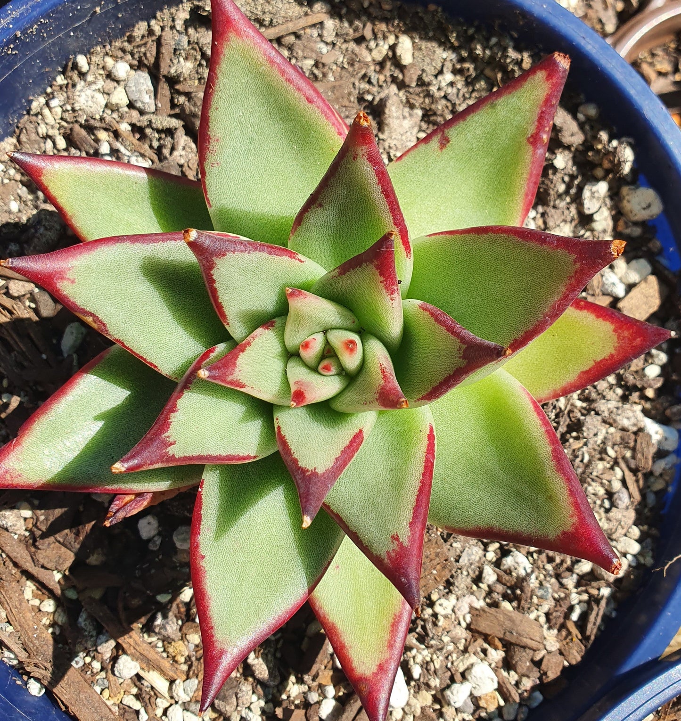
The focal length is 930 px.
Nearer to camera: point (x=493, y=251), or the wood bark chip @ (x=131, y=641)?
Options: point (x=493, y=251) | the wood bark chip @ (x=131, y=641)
point (x=493, y=251)
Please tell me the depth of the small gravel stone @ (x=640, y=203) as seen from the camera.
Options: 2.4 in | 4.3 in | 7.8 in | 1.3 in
7.8 in
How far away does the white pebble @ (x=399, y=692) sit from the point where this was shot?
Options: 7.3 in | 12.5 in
7.3 in
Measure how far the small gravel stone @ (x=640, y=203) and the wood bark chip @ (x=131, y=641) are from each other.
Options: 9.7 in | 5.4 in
5.4 in
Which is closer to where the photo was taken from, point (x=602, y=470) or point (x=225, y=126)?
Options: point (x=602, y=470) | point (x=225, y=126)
point (x=225, y=126)
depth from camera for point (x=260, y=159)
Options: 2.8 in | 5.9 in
5.9 in
